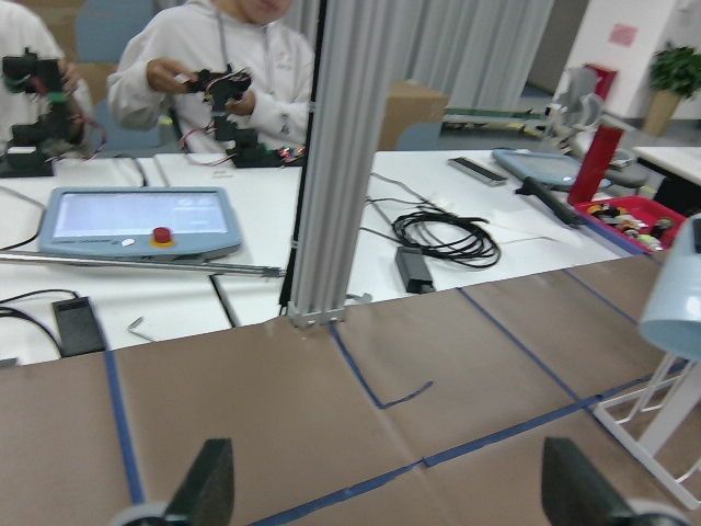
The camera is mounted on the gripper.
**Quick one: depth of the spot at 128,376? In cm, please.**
51.1 centimetres

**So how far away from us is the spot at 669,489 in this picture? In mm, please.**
522 millimetres

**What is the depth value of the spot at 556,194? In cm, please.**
138.2 centimetres

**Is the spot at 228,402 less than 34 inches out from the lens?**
yes

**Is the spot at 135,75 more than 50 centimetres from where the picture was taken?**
yes

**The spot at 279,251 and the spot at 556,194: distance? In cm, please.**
85.5 centimetres

